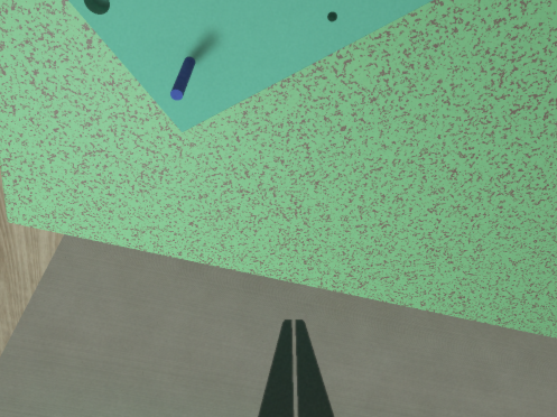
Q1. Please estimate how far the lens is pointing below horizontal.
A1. about 47 deg

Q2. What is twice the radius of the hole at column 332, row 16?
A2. about 0.2 in

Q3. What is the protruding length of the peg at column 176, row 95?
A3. about 1.4 in

